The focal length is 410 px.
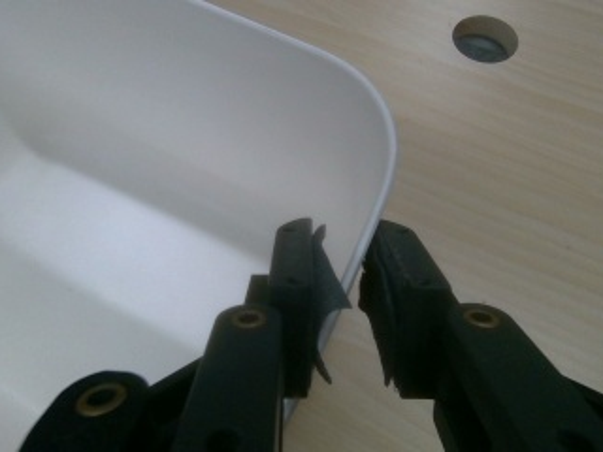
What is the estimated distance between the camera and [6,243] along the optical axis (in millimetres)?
261

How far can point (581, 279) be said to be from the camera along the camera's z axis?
0.24 meters

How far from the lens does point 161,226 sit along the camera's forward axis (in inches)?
10.19

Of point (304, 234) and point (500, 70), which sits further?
point (500, 70)

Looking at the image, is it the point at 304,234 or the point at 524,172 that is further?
the point at 524,172

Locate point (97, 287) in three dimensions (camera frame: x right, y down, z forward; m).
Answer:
(-0.123, 0.037, 0.247)

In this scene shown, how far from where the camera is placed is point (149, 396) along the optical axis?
0.06 meters

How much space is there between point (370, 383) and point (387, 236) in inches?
6.14

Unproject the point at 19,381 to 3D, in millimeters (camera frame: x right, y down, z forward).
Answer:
(-157, 87, 228)

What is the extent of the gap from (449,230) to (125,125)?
20.5 centimetres

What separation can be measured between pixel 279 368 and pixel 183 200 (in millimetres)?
211

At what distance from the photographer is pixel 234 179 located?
0.23m

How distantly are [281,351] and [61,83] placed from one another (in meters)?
0.24

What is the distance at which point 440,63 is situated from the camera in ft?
1.01

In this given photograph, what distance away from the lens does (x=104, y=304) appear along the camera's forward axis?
243 mm

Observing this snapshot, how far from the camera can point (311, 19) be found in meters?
0.33

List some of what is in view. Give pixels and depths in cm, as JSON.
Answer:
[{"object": "tub", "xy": [142, 113], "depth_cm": 22.3}]

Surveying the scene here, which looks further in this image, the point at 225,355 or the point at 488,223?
the point at 488,223
